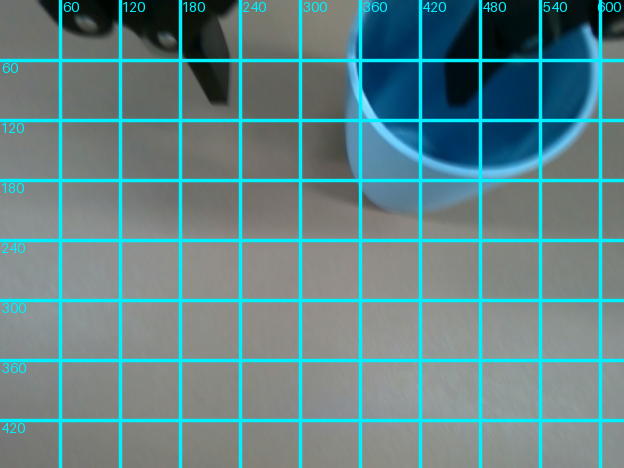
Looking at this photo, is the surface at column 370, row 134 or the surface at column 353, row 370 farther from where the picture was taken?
The surface at column 353, row 370

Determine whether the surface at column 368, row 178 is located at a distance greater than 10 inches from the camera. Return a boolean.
False

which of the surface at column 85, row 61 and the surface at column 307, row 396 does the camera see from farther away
The surface at column 85, row 61

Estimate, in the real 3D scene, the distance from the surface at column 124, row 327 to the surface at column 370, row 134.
Approx. 6.8 inches

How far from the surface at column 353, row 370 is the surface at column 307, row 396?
Approx. 1.1 inches

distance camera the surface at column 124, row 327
Approx. 8.2 inches

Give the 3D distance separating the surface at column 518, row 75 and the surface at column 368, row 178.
Approx. 2.9 inches

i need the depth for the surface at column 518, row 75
Approx. 5.8 inches

